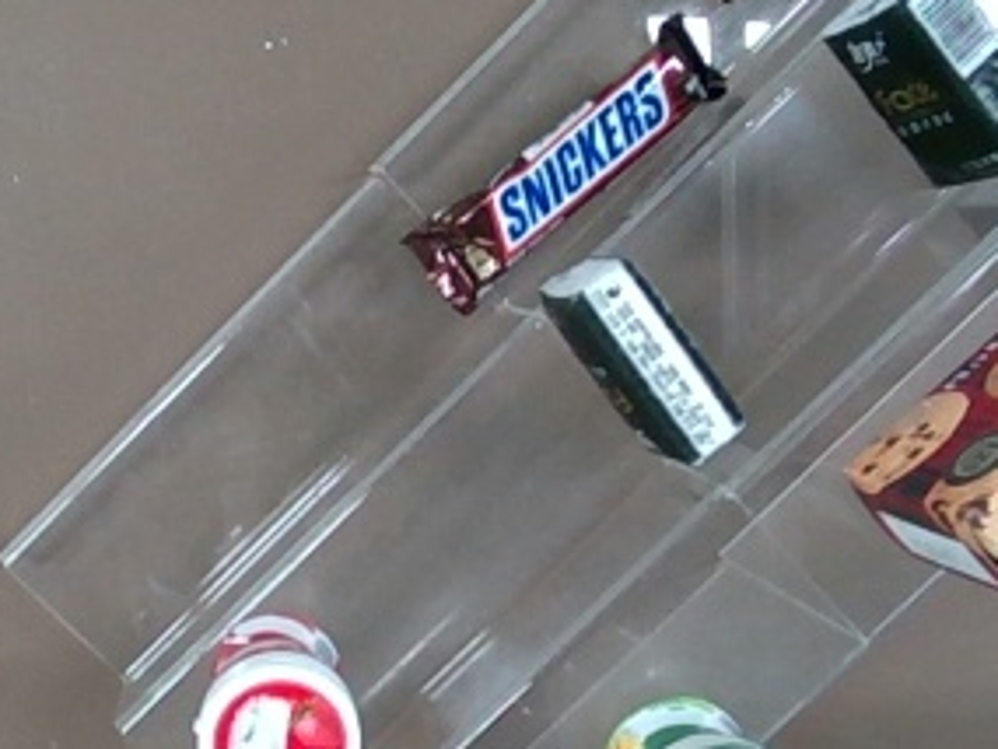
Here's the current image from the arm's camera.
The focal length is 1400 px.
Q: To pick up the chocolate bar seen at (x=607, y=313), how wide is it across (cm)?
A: 3.1cm
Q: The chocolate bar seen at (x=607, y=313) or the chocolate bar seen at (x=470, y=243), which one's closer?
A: the chocolate bar seen at (x=607, y=313)
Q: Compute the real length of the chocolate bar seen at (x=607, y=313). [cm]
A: 7.2cm
